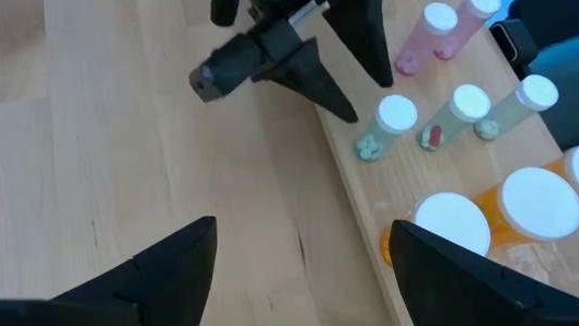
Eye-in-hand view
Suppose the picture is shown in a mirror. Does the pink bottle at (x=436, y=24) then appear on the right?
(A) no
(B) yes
(A) no
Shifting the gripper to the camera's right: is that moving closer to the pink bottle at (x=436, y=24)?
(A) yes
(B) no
(A) yes
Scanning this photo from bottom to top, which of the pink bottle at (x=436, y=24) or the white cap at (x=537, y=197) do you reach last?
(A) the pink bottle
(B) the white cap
(A) the pink bottle
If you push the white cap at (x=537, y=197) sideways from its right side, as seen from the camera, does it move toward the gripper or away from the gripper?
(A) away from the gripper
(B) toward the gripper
(B) toward the gripper
